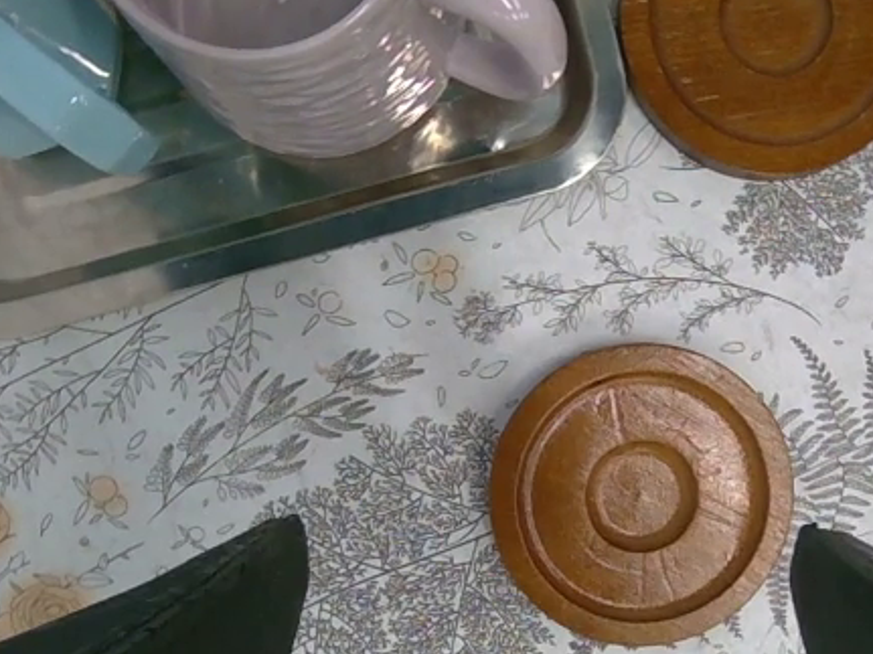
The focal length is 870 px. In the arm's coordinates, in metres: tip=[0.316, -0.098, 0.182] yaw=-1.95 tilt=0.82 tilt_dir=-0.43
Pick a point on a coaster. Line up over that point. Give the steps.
Coaster: at (643, 491)
Spot straight below the gripper: (529, 469)
Error right in the image ≈ 0.041 m
Error up in the image ≈ -0.007 m
Image right, in the arm's axes = (cos(yaw), sin(yaw)) = (cos(-1.95), sin(-1.95)) = (-0.370, -0.929)
Image up, in the arm's axes = (-sin(yaw), cos(yaw)) = (0.929, -0.370)
Move = error right × image right + error up × image up = 0.041 × (-0.370, -0.929) + (-0.007) × (0.929, -0.370) = (-0.022, -0.035) m
New position = tip + move = (0.316, -0.098) + (-0.022, -0.035) = (0.294, -0.133) m
Distance to move = √((-0.022)² + (-0.035)²) = 0.041 m
Lined up already (within 0.02 m)? 0.041 ≥ 0.02, so no
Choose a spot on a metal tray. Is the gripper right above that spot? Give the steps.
Metal tray: at (29, 243)
Spot straight below the gripper: (529, 469)
Error right in the image ≈ -0.175 m
Error up in the image ≈ 0.079 m
Image right, in the arm's axes = (cos(yaw), sin(yaw)) = (cos(-1.95), sin(-1.95)) = (-0.370, -0.929)
Image up, in the arm's axes = (-sin(yaw), cos(yaw)) = (0.929, -0.370)
Move = error right × image right + error up × image up = -0.175 × (-0.370, -0.929) + 0.079 × (0.929, -0.370) = (0.138, 0.133) m
New position = tip + move = (0.316, -0.098) + (0.138, 0.133) = (0.454, 0.035) m
Distance to move = √(0.138² + 0.133²) = 0.192 m
Lined up (within 0.02 m)? 0.192 ≥ 0.02, so no
